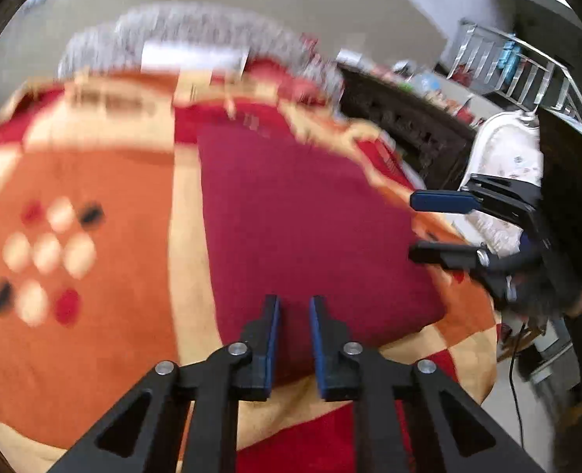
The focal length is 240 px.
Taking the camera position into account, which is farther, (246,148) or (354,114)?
(354,114)

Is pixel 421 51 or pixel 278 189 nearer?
pixel 278 189

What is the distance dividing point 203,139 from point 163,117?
0.314 feet

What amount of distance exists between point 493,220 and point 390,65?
153.9cm

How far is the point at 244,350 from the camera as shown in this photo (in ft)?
0.255

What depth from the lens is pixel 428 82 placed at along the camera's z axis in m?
1.176

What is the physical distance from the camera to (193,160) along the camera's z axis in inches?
9.87

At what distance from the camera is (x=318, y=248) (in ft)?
0.604

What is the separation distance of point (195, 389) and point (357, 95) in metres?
1.468

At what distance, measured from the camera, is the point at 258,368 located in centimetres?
7.3

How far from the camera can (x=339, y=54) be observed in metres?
1.212

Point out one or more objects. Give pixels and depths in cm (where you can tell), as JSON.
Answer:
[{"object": "dark red garment", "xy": [304, 226], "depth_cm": 19.6}, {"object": "white chair", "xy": [507, 156]}, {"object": "white pillow", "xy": [191, 56], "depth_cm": 62.1}]

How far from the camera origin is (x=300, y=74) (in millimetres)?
928

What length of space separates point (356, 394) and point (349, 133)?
0.685 meters

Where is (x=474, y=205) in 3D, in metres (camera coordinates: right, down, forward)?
(0.149, -0.026, 0.152)

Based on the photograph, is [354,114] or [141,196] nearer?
[141,196]

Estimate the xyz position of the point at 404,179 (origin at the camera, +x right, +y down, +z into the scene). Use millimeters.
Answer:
(308, -158, 590)

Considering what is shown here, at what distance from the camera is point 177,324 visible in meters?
0.139
